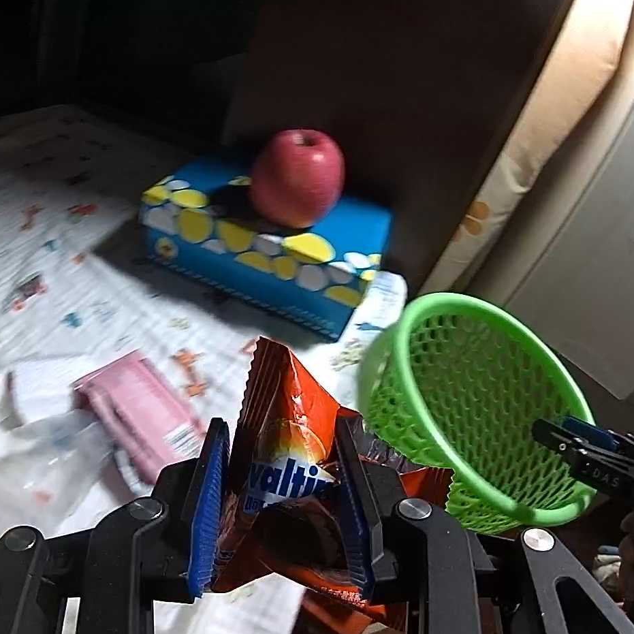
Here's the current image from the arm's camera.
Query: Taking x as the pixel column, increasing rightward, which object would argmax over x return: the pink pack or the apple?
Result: The apple
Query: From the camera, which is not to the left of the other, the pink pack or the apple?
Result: The apple
